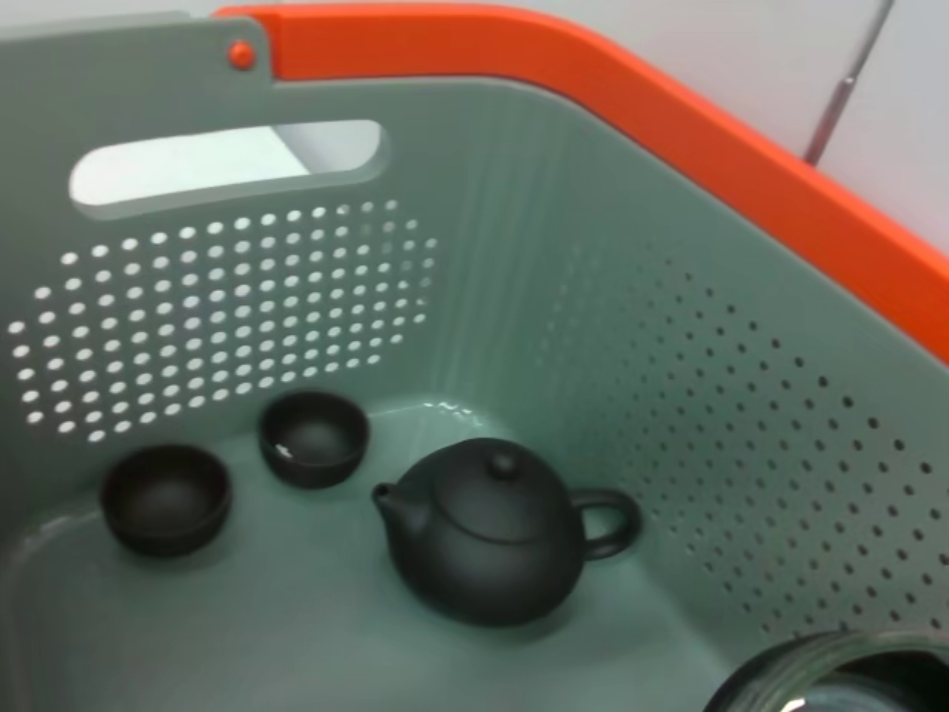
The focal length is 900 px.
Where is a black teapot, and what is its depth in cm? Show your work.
Pixel: (490, 542)
Endpoints: (460, 442), (557, 605)
Apparent size = √((557 - 460)² + (605 - 442)²) = 190 px
Actual size ≈ 7.5 cm
Depth = focal length × actual size / apparent size = 900 × 7.5 / 190 = 35.5 cm
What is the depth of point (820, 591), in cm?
32.3
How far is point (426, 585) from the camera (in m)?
0.349
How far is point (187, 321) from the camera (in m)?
0.343
